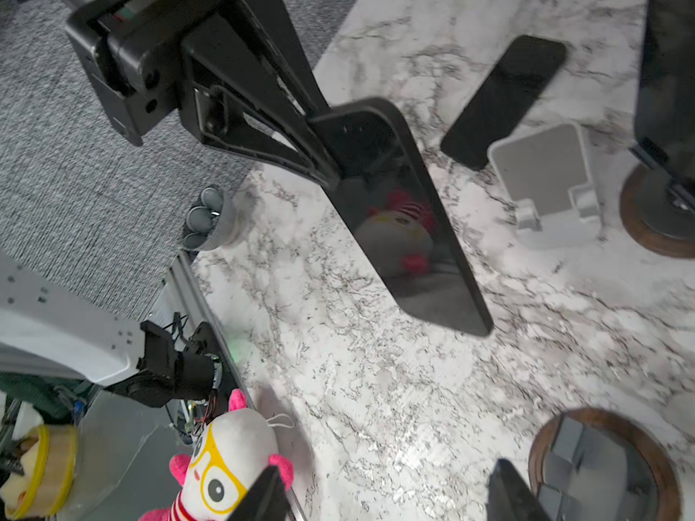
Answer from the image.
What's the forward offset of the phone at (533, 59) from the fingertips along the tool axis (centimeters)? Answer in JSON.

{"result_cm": 39.4}

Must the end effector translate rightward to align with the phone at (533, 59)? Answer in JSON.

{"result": true}

